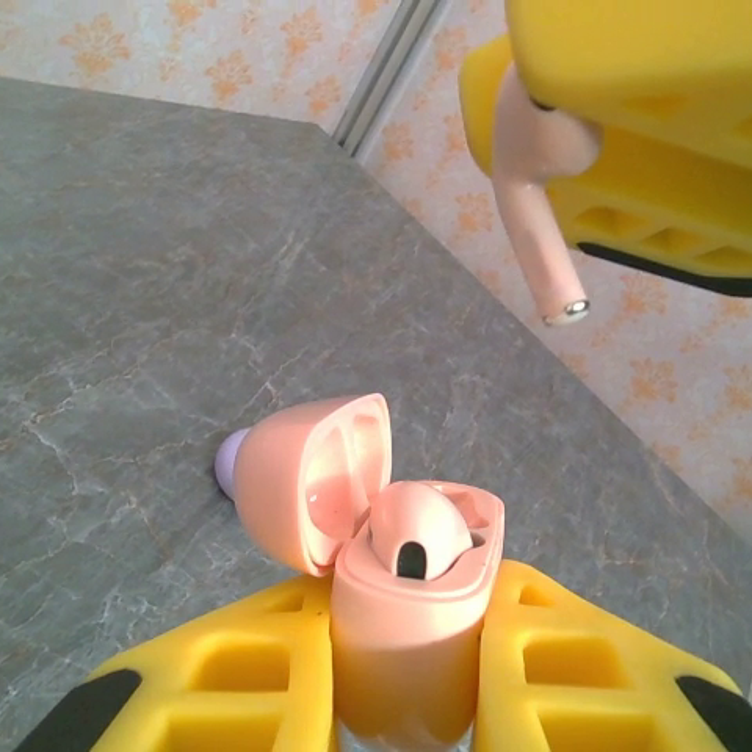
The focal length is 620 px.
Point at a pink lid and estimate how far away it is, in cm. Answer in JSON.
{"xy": [326, 486], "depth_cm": 8.7}
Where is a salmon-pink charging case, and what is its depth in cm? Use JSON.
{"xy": [409, 547], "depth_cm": 7.4}
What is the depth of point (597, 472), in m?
0.536
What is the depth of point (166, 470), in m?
0.310
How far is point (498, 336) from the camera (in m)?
0.620
